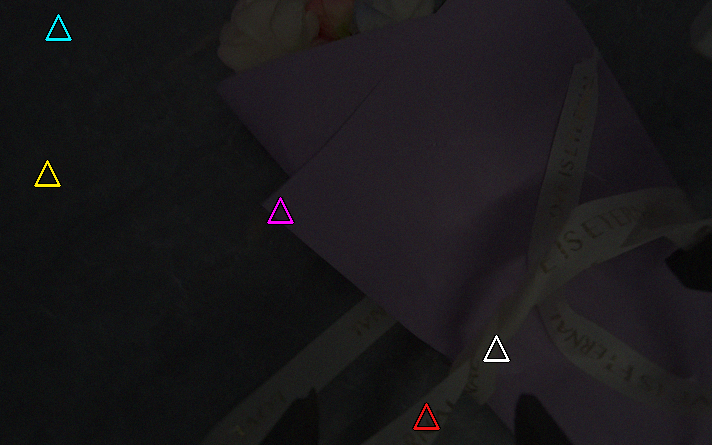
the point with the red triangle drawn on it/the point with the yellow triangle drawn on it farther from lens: point with the yellow triangle drawn on it
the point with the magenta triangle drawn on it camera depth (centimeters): 22
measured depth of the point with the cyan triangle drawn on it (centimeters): 38
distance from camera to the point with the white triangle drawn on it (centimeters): 18
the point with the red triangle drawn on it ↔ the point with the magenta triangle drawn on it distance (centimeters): 13
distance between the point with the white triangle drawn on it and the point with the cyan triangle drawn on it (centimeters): 45
